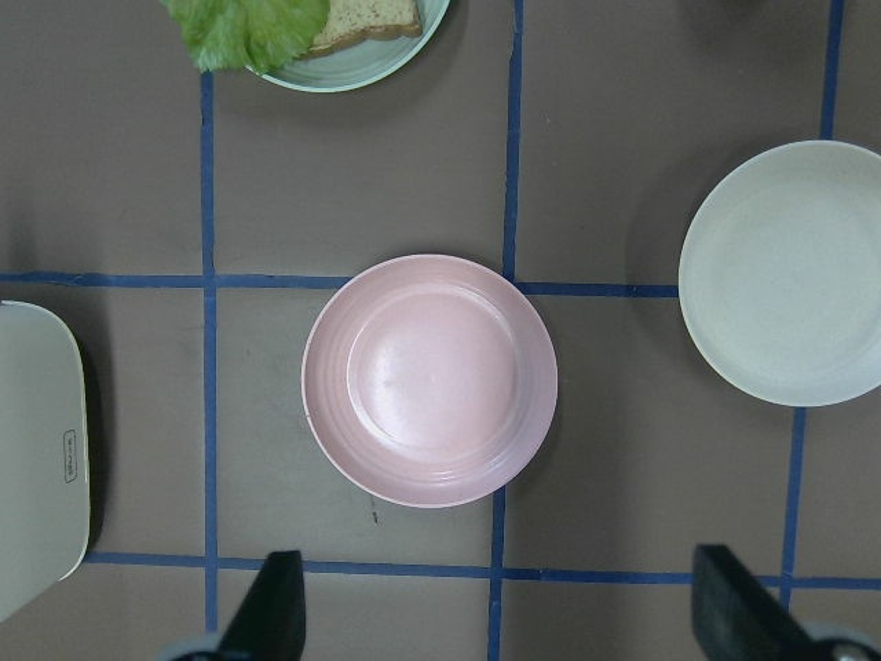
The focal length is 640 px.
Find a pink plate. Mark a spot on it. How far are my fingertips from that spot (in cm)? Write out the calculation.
Where the fingertips would meet: pixel (493, 562), depth ≈ 16.0 cm
Pink plate: pixel (430, 364), depth ≈ 52.0 cm
Forward = object depth − fingertip depth = 52.0 − 16.0 = 36.0 cm
Right of the fingertips ≈ -2.4 cm
Down from the fingertips ≈ -3.2 cm
Total distance = √(forward² + right² + down²) = √(36.0² + (-2.4)² + (-3.2)²) = 36.2 cm
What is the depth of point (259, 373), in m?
0.53
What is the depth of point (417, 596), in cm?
54.2
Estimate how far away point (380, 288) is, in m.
0.50
